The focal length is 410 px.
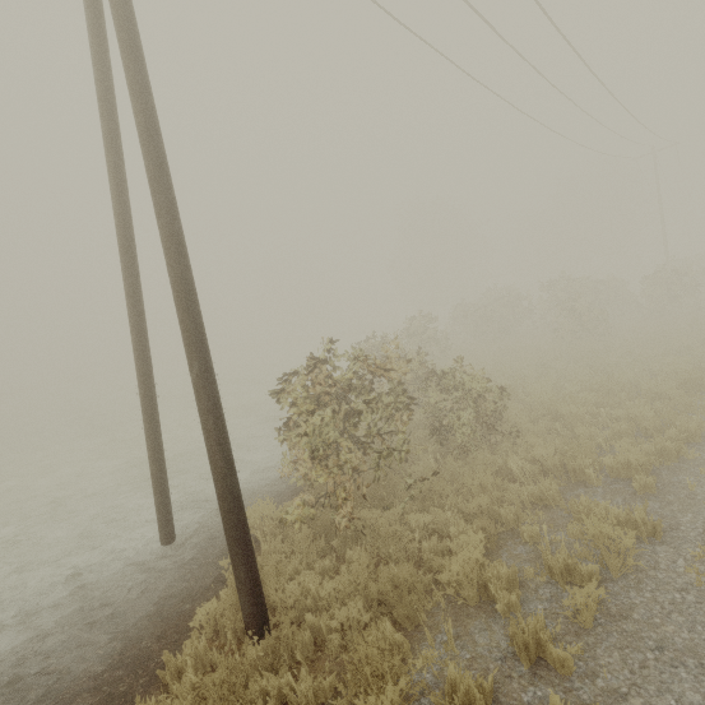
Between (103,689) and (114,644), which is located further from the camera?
(114,644)

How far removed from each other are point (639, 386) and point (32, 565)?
15.4m

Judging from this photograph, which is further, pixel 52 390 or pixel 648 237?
pixel 648 237

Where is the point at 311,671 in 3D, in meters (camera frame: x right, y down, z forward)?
(-0.45, 3.45, 4.40)

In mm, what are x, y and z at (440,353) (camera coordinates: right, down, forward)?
(4544, 71, 21535)

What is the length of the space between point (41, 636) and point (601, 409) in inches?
450

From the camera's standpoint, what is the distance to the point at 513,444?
9.13 m

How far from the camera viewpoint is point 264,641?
14.6ft

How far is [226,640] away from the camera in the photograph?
4968 mm

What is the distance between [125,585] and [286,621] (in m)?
3.73

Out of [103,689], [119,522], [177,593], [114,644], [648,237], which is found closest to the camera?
[103,689]

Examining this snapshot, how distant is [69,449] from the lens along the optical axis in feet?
59.5

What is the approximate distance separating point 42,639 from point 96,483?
7.68 metres

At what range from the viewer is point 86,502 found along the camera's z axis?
10.8 metres

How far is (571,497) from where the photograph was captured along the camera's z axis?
6.81 metres

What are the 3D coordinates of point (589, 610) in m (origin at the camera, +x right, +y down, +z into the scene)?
(2.35, 2.56, 4.16)

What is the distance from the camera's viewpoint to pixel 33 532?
9454 millimetres

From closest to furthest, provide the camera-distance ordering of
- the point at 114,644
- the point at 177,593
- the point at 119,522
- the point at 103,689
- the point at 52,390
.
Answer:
the point at 103,689 → the point at 114,644 → the point at 177,593 → the point at 119,522 → the point at 52,390

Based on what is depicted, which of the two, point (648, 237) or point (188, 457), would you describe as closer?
point (188, 457)

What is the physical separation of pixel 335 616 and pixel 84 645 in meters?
3.61

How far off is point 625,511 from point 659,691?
2513 millimetres
